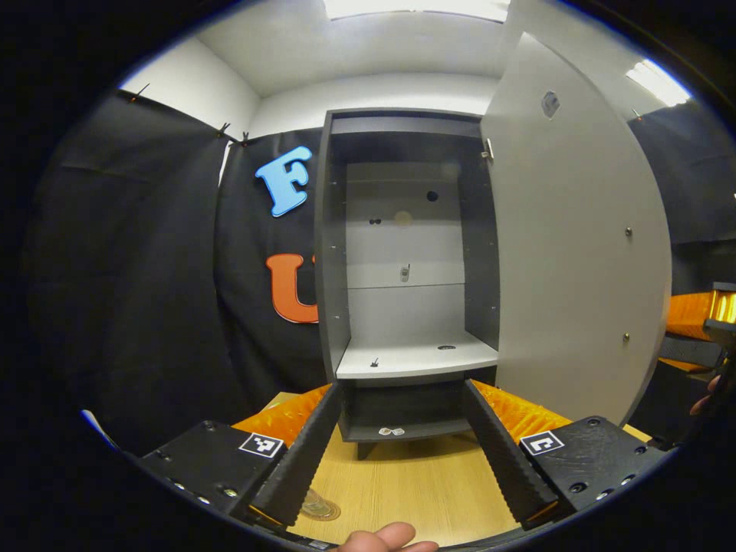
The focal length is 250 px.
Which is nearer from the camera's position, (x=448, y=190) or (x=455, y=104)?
(x=448, y=190)

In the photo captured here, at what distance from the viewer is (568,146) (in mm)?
186

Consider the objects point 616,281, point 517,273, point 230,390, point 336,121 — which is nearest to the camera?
point 616,281

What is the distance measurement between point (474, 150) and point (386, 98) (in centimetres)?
85.3

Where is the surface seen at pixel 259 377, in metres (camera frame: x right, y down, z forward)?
(-0.489, 0.489, 0.913)

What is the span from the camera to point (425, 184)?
681mm

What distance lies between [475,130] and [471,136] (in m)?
0.025

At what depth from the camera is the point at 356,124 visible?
17.51 inches

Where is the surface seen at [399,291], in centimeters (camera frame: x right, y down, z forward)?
(8.8, 5.0, 68.0)

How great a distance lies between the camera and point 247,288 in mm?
910

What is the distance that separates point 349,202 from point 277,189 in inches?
17.60

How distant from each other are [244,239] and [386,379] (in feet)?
2.663

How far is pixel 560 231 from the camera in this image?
0.793ft

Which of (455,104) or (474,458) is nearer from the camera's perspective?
(474,458)

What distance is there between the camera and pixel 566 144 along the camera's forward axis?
0.188 metres

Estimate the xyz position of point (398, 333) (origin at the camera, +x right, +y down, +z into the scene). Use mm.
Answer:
(84, 189, 680)

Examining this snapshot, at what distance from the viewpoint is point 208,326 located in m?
0.810

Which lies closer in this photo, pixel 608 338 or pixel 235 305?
pixel 608 338

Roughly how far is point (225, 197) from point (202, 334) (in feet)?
2.194

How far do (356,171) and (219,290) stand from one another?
2.496ft

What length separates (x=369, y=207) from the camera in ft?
2.279

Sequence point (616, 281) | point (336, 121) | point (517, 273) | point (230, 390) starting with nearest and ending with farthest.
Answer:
1. point (616, 281)
2. point (517, 273)
3. point (336, 121)
4. point (230, 390)
